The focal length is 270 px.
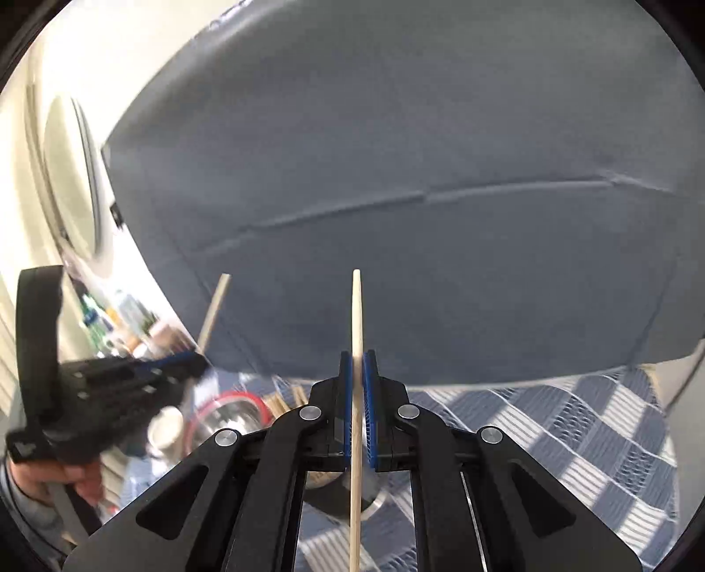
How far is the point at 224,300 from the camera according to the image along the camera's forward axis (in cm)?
44.5

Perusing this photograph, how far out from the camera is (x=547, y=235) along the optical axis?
0.227m

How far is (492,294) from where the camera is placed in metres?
0.290

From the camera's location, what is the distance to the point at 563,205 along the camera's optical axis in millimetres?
202

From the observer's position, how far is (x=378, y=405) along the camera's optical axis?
84 millimetres

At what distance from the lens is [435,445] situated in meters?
0.063

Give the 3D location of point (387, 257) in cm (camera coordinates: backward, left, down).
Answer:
(-30.4, -4.1, -4.0)

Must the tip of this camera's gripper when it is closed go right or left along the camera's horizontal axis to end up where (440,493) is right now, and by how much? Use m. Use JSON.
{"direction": "right", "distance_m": 0.019}

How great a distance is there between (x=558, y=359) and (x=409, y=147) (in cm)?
36.1

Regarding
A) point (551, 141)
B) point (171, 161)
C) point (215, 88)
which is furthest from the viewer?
point (171, 161)

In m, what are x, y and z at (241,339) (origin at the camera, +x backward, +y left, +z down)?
(-0.504, 0.218, 0.093)

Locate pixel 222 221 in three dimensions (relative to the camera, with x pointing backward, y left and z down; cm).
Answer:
(-34.3, 18.2, -10.1)

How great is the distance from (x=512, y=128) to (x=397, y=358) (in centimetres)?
34.2

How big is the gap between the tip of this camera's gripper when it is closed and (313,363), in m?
0.363

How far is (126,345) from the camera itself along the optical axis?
0.635 meters

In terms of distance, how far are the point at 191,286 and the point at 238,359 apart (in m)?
0.197

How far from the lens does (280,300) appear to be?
40.0 cm

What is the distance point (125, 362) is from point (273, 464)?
196mm

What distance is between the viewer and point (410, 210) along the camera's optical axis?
0.264m

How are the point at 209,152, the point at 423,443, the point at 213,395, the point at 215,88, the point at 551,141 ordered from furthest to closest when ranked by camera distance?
1. the point at 213,395
2. the point at 209,152
3. the point at 215,88
4. the point at 551,141
5. the point at 423,443

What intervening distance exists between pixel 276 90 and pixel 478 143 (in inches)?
8.46

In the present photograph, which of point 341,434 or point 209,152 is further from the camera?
point 209,152

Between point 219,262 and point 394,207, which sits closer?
point 394,207

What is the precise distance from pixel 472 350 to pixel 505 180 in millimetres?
234

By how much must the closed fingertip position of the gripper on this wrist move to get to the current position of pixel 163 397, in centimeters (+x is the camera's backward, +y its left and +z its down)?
(-0.6, 12.2, 3.2)

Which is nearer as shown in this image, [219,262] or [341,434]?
[341,434]

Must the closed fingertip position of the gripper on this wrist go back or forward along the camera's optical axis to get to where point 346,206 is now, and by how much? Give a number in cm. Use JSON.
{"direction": "forward", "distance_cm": 15.3}
